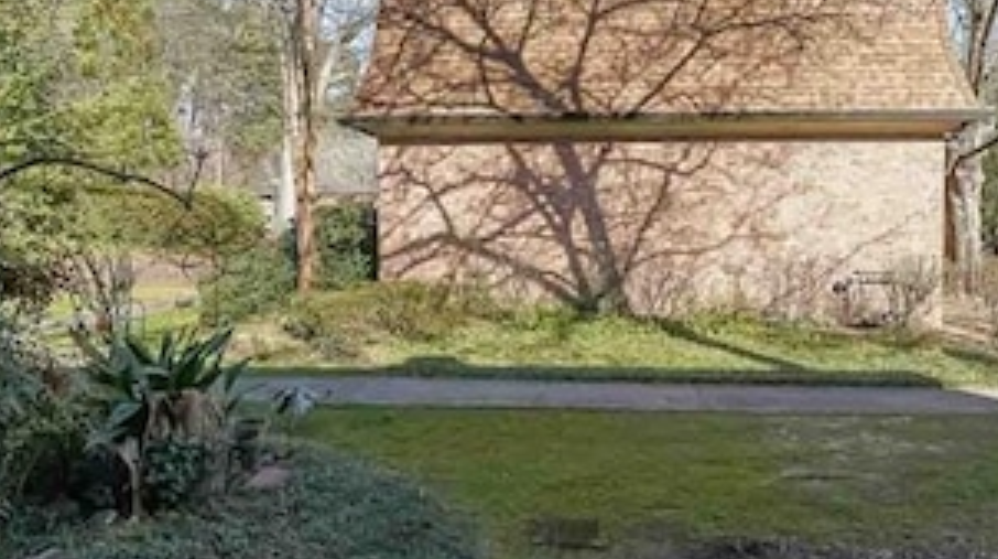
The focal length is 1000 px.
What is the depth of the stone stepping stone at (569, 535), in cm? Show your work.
Endpoints: (529, 532), (601, 535)
Real size ~ 39.7 cm
Size in pixels = sqrt((601 - 529)**2 + (535 - 532)**2) = 72 px
Depth = focal length * real size / size in pixels = 1000 * 39.7 / 72 = 551.4 cm
